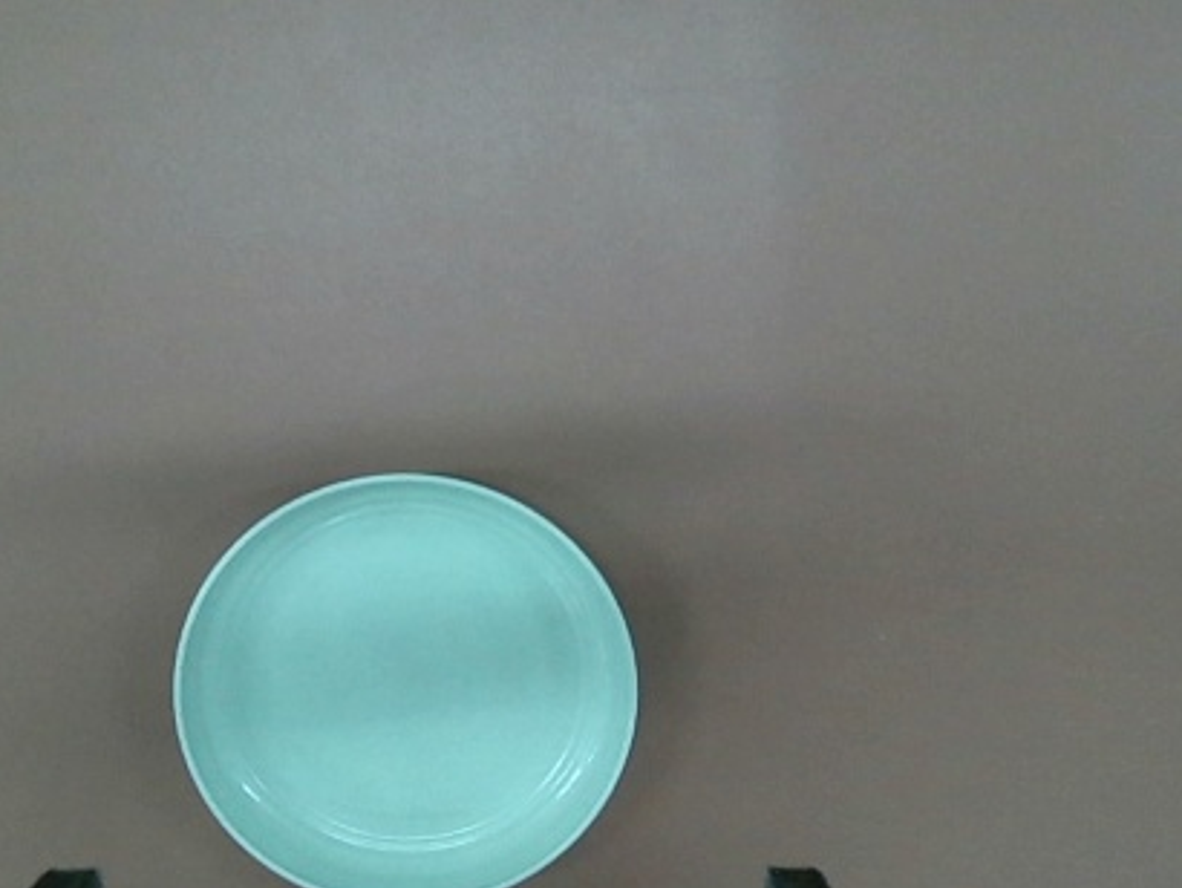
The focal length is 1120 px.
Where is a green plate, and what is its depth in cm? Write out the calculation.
Pixel: (405, 690)
Edges: (177, 691), (635, 691)
Span in the image = 635 - 177 = 458 px
Actual span ≈ 19.6 cm
Distance from the camera = focal length × actual span / span in the image = 1120 × 19.6 / 458 = 47.9 cm
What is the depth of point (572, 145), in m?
0.463
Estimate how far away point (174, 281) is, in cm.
46.5
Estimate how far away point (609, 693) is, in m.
0.491
